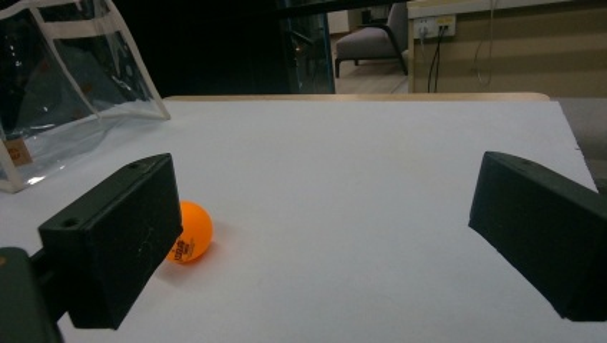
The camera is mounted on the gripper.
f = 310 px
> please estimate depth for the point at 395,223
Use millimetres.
211
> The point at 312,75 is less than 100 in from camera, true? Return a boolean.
True
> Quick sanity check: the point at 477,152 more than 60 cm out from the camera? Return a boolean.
False
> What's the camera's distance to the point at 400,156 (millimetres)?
293
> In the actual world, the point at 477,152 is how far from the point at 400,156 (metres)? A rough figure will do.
0.07
